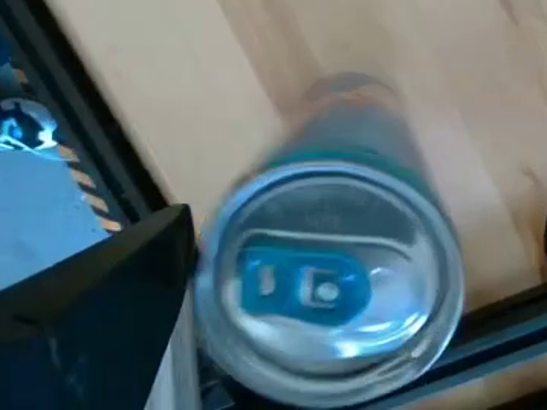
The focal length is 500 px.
The distance between the camera and the canned beverage near (330, 277) comes out to 93 millimeters.
The left/right displacement of the canned beverage near (330, 277) relative to the tool tip is 10 millimeters to the left.
